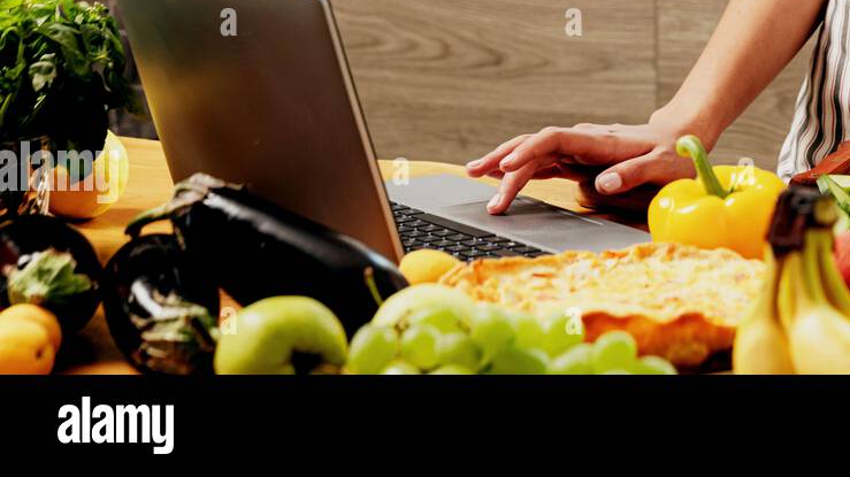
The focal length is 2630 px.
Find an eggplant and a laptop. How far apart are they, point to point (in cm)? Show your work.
Eggplant: at (273, 249), depth ≈ 152.8 cm
Laptop: at (303, 120), depth ≈ 162.1 cm
Difference in the image plane ≈ 6.9 cm
Depth difference = 162.1 − 152.8 = 9.3 cm
Total distance = √(difference in the image plane² + depth difference²) = √(6.9² + 9.3²) = 11.6 cm
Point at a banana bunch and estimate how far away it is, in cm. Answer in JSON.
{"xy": [832, 318], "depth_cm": 142.5}
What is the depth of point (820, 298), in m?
1.435
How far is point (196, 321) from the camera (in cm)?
151.1
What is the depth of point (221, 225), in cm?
154.4
